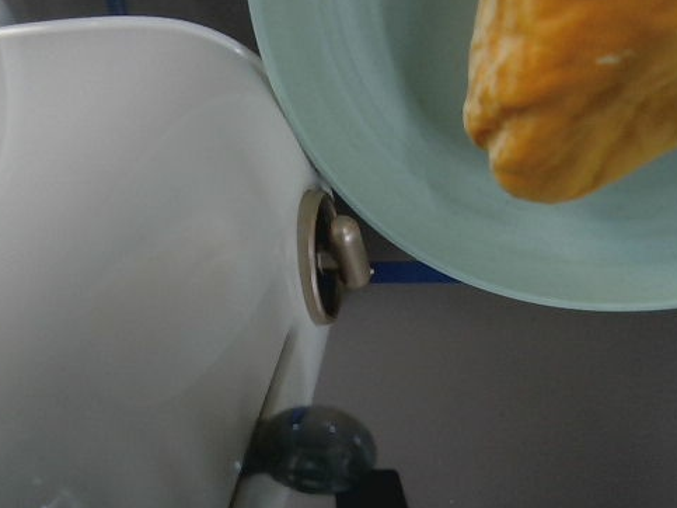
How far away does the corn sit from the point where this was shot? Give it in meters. can't see any corn
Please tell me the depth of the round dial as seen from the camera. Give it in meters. 0.188 meters
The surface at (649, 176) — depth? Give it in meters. 0.198 meters
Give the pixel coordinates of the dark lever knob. (317, 449)
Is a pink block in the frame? no
